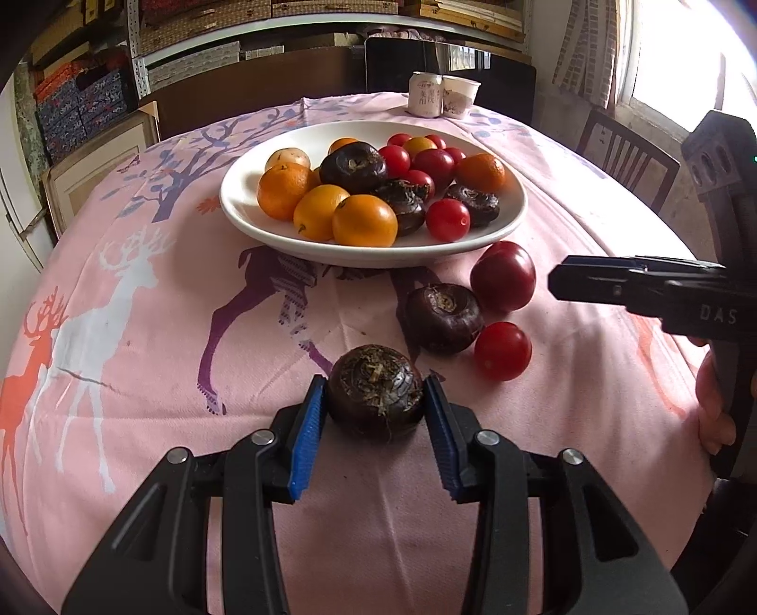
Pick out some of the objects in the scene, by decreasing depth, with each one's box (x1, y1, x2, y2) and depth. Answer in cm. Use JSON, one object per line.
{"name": "white paper cup", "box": [442, 75, 481, 120], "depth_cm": 41.2}
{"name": "white can", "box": [407, 71, 443, 118], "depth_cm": 40.8}
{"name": "red cherry tomato", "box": [402, 169, 435, 201], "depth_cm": 20.3}
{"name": "white oval plate", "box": [220, 121, 527, 268], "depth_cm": 20.3}
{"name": "red cherry tomato", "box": [378, 145, 411, 179], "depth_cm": 20.3}
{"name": "small orange citrus fruit", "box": [257, 163, 316, 221], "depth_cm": 17.8}
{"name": "red cherry tomato", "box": [425, 198, 470, 243], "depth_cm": 17.6}
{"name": "small orange citrus fruit", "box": [293, 184, 350, 242], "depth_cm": 16.8}
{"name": "small orange citrus fruit", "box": [333, 194, 398, 247], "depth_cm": 14.9}
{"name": "red cherry tomato", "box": [474, 322, 532, 381], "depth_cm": 12.4}

